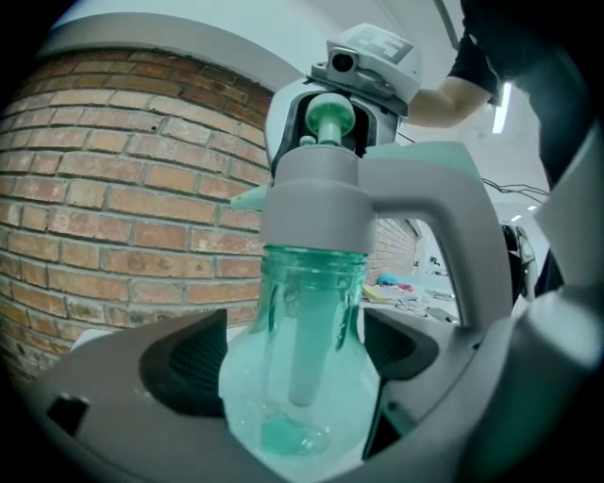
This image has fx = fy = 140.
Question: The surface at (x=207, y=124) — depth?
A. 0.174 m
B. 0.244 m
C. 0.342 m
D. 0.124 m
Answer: B.

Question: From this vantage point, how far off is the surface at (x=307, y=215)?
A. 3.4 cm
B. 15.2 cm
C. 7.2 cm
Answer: C.

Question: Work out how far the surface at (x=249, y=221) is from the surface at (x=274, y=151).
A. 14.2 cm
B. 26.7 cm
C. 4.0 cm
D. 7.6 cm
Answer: B.

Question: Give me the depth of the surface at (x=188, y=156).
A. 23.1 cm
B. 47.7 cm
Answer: A.

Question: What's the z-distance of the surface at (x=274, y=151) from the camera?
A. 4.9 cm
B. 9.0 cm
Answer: B.

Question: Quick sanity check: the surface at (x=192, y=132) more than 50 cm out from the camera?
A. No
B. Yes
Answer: A.

